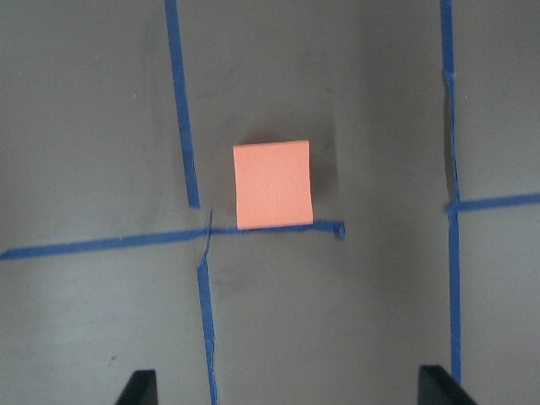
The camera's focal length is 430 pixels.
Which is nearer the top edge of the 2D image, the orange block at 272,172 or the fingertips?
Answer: The orange block at 272,172 is closer to the top edge than the fingertips.
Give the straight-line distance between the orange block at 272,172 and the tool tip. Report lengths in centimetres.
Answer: My estimate: 19.3 centimeters.
